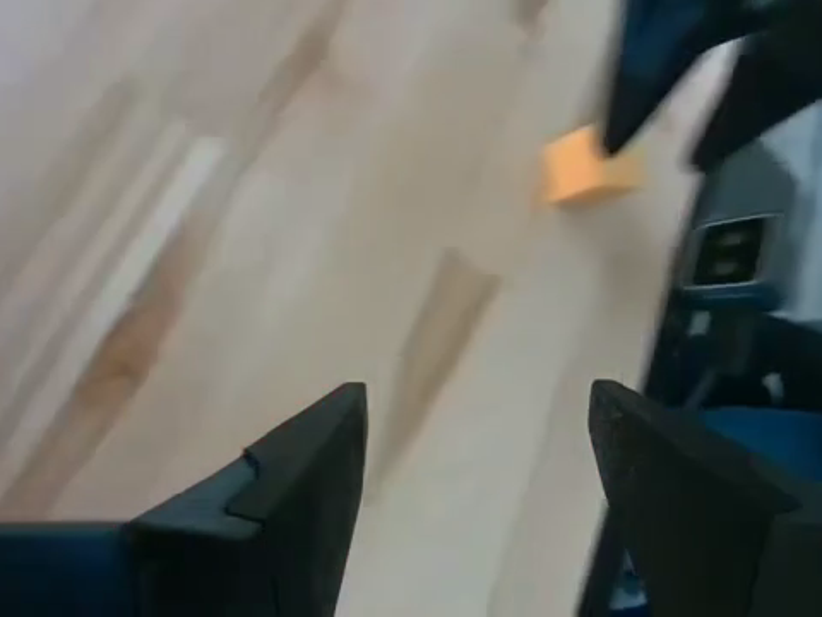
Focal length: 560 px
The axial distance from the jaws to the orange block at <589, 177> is 16.5 cm.
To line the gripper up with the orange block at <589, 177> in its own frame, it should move 6.0 cm to the right and 2.7 cm up.
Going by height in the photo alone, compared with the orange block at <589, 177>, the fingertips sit lower.
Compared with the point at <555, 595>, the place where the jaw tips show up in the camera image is higher.
